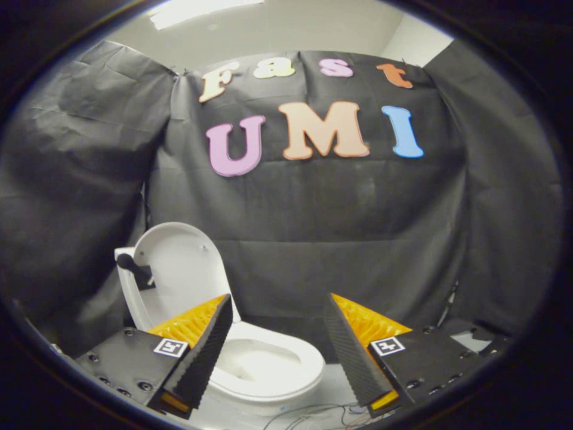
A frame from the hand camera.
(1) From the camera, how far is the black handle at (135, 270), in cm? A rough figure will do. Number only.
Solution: 34
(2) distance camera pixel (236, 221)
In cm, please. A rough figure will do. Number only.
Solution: 80
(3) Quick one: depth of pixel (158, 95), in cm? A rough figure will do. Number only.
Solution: 74
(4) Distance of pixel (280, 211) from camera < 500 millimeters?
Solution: no
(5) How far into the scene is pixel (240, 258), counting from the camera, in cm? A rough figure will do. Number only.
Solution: 79
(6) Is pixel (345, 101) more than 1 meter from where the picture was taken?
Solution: no
